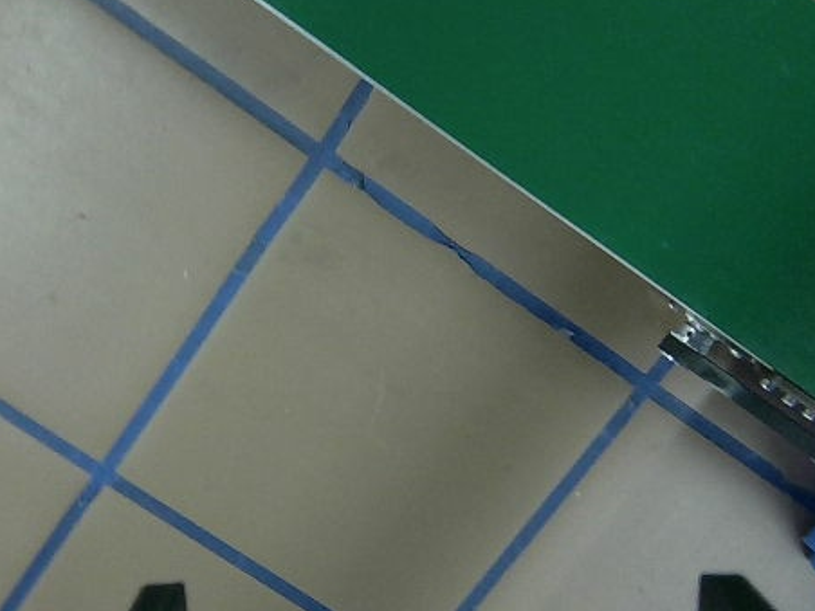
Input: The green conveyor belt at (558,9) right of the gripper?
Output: Yes
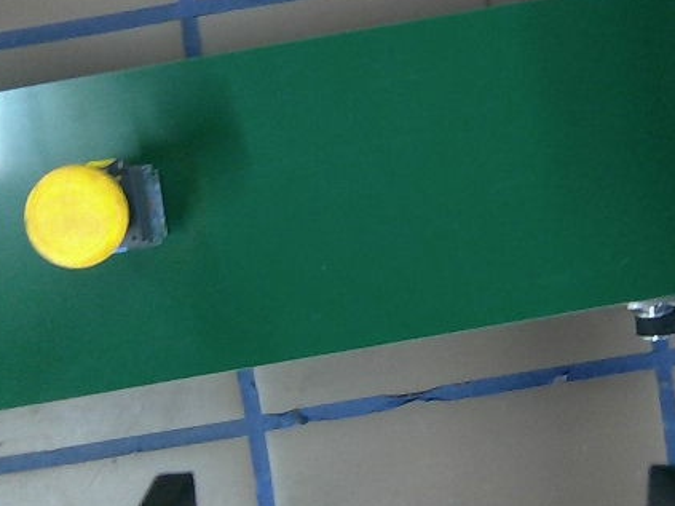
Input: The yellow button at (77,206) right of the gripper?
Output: No
